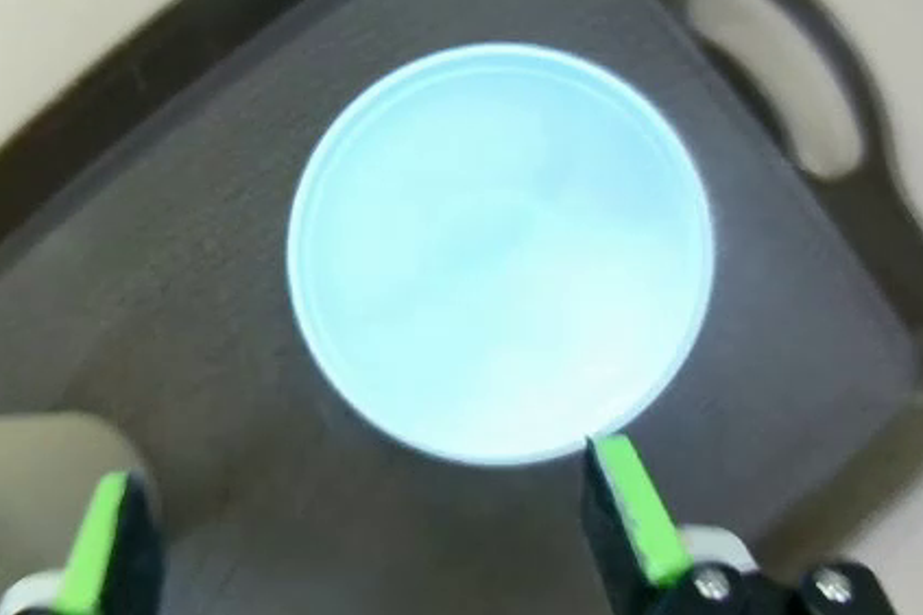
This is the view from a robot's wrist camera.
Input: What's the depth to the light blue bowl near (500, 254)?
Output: Roughly 21.0 cm.
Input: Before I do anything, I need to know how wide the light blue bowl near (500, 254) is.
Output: Roughly 11.4 cm.
